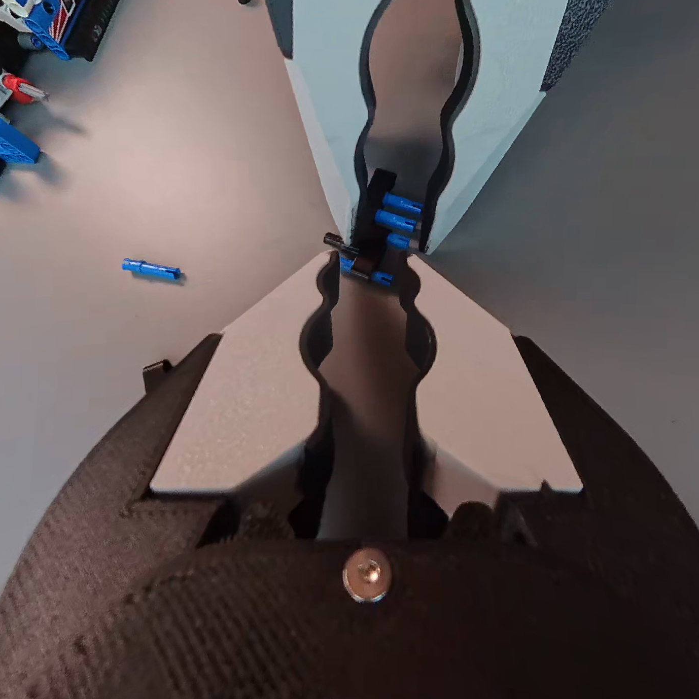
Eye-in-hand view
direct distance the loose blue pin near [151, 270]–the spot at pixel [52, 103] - 12.3 cm
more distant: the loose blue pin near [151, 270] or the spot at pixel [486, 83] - the loose blue pin near [151, 270]
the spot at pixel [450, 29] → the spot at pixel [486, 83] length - 10.7 cm
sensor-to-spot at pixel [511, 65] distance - 9.7 cm
